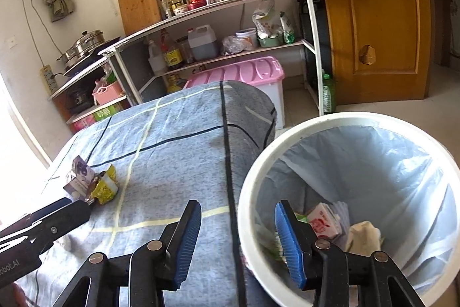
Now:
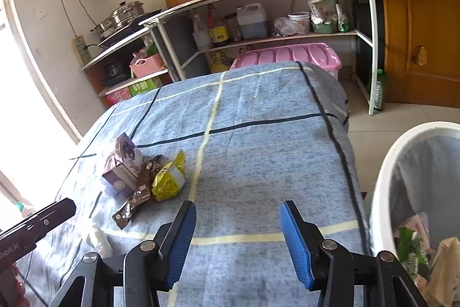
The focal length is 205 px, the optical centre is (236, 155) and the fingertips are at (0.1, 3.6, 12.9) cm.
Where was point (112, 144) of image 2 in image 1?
[71, 164]
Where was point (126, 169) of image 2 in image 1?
[79, 182]
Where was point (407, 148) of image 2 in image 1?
[290, 142]
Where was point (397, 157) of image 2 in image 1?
[276, 152]
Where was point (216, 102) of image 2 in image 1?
[149, 126]
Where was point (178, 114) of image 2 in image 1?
[121, 138]
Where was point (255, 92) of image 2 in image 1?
[178, 114]
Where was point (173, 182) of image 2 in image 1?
[108, 188]
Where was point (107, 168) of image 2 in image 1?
[66, 182]
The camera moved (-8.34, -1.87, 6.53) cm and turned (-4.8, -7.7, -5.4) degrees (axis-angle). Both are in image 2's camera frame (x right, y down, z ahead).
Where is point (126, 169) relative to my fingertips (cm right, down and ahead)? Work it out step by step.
Same point in image 1: (79, 182)
Lens distortion: too large to triangulate
Estimated depth ≈ 21.6 cm
Right of the camera ≈ -12.9 cm
Down from the camera ≈ 1.6 cm
Offset = (right, down, depth) - fingertips = (-12.9, 1.6, 21.6) - (0.1, 3.6, 12.9) = (-13.0, -2.0, 8.7) cm
If I closed now, would that point be between the fingertips? no
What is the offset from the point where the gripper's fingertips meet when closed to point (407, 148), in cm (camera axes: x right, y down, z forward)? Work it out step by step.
Same point in image 1: (290, 142)
Lens distortion: too large to triangulate
Estimated depth ≈ 15.8 cm
Right of the camera ≈ 17.9 cm
Down from the camera ≈ -0.8 cm
Offset = (right, down, depth) - fingertips = (17.9, -0.8, 15.8) - (0.1, 3.6, 12.9) = (17.8, -4.4, 2.9) cm
If I closed now, would that point be between the fingertips? no
